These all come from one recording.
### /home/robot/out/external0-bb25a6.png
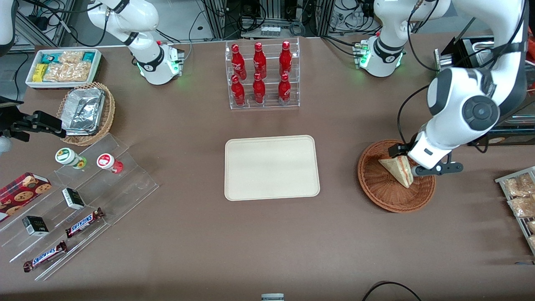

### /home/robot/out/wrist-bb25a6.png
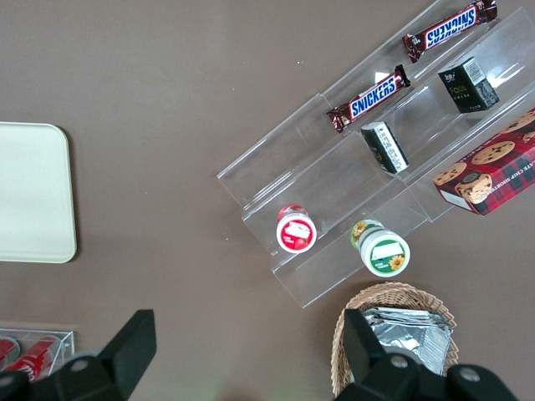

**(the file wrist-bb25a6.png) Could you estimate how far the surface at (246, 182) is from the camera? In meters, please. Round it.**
0.60

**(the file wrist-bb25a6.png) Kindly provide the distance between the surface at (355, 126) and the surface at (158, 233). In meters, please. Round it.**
0.40

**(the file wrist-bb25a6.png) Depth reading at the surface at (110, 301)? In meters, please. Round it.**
0.65

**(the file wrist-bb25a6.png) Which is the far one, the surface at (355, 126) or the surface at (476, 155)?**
surface at (355, 126)

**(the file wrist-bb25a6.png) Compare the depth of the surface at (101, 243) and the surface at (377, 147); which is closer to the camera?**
surface at (377, 147)

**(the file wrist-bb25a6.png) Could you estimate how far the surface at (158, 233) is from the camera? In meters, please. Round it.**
0.62

